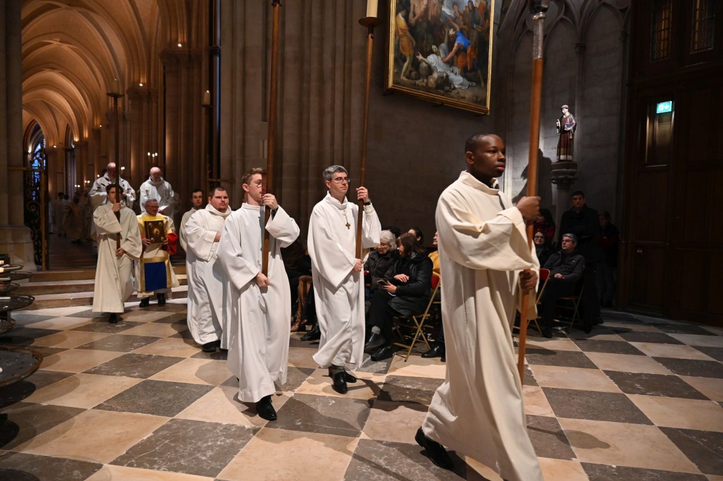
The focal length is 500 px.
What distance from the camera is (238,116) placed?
26.9 ft

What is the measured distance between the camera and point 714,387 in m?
4.18

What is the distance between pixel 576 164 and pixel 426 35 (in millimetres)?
3972

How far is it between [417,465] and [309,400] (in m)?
1.19

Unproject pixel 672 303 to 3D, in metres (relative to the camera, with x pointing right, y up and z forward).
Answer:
(4.44, -0.90, 7.20)

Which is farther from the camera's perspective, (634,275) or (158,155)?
(158,155)

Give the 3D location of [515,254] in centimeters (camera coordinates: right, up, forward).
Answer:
(69, -7, 227)

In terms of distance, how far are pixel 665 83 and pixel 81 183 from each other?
32.0 m

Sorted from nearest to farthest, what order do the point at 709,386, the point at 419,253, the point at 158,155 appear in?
the point at 709,386, the point at 419,253, the point at 158,155

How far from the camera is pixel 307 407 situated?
139 inches

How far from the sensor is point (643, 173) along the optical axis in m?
7.68

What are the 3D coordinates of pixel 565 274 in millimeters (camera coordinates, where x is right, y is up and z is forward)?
(2516, -416, 6223)

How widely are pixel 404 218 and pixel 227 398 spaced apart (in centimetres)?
601

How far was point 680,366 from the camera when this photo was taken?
4.75 metres

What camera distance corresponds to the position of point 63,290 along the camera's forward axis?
776 cm

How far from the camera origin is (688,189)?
279 inches

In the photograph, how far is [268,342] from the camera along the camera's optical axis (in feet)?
11.5

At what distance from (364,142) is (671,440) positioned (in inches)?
112

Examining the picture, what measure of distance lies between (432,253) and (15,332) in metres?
4.90

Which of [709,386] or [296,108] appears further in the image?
[296,108]

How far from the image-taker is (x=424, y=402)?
3678 millimetres

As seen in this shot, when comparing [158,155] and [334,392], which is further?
[158,155]

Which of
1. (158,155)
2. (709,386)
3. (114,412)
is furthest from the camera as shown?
(158,155)
